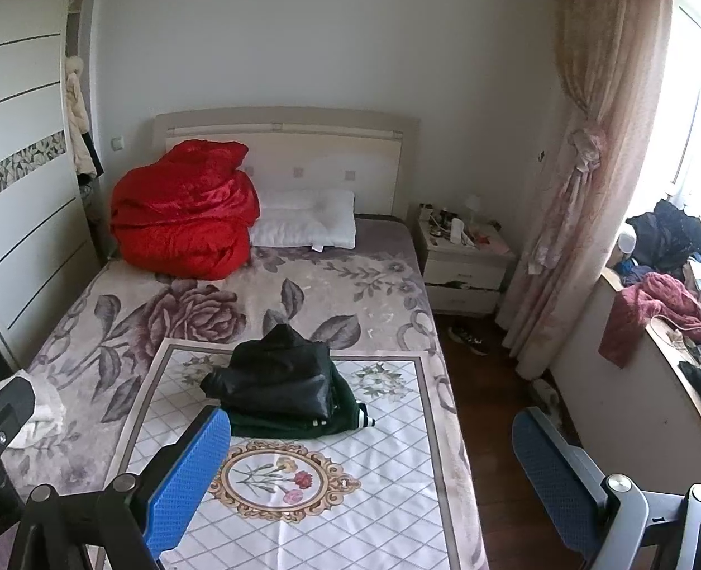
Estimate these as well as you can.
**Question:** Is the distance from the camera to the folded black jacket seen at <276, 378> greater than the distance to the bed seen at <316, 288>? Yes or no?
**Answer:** no

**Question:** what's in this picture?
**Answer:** a bedroom seen past two gripper fingers with blue pads, with a floral-covered bed, bedding and folded dark clothes on it, a nightstand, and a cluttered windowsill.

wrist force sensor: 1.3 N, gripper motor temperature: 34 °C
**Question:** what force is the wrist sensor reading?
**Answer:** 1.3 N

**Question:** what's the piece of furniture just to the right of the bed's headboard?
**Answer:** a nightstand with drawers

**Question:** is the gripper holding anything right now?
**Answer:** no, nothing

